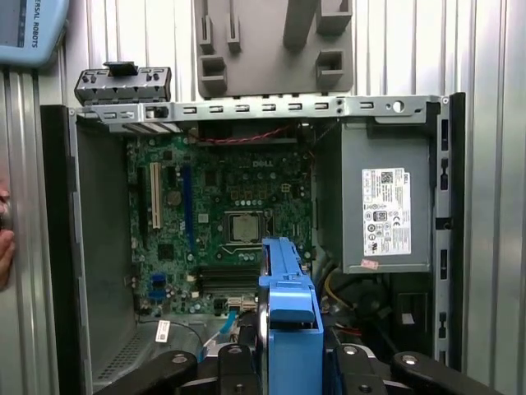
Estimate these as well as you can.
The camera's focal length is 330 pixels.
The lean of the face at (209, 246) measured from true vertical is 90°.
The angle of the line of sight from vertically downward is 2°.
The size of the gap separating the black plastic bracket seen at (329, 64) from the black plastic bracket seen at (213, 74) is 0.12 m.
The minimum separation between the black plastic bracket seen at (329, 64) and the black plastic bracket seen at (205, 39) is 0.13 m.
